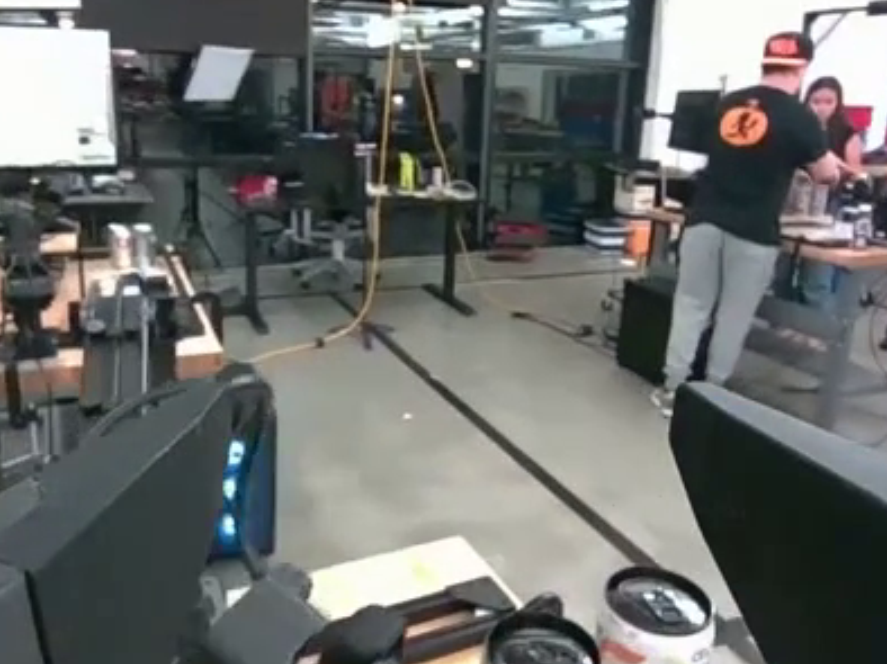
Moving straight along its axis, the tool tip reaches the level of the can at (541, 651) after 166 mm.
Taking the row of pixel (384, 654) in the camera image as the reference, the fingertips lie above it.
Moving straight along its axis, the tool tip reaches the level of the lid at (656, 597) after 205 mm.
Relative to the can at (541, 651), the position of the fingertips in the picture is higher.
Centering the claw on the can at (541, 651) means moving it 56 mm right and 221 mm down.
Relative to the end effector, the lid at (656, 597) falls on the right.
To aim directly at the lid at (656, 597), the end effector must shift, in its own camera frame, down.
